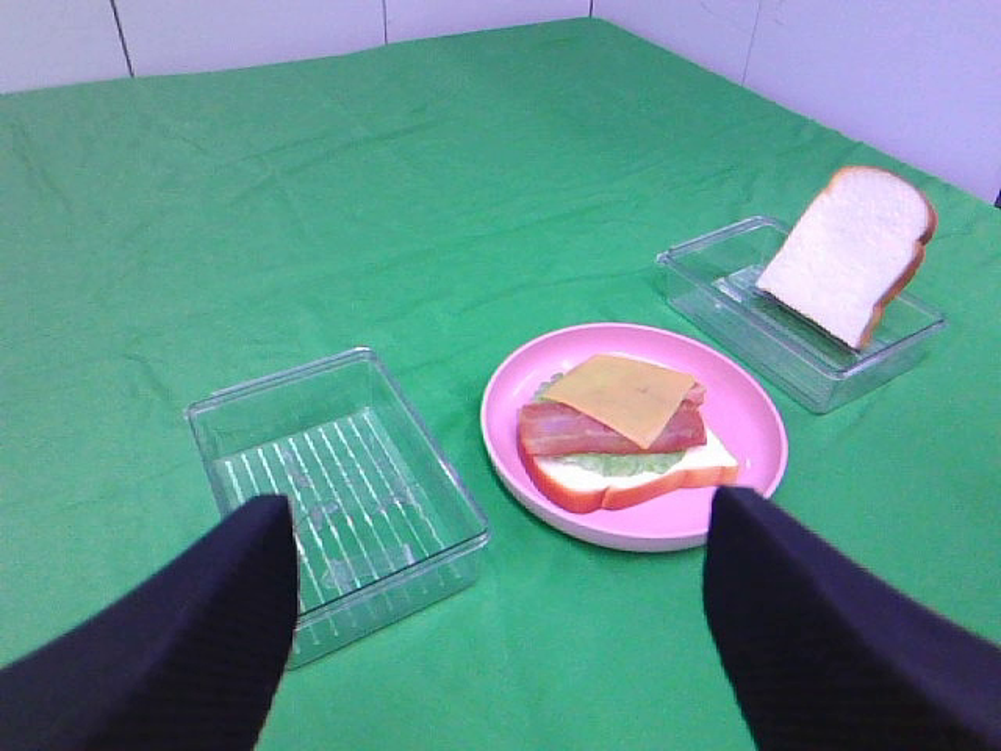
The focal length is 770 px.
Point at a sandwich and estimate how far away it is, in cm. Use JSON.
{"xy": [613, 434], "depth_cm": 52.3}
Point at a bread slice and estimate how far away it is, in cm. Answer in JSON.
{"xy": [853, 249], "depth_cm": 64.9}
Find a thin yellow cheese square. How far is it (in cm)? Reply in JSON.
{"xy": [631, 395], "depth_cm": 55.3}
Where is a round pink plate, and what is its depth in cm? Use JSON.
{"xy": [742, 415], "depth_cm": 56.7}
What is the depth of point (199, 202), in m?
0.824
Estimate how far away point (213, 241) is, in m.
0.764
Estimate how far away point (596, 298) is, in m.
0.706
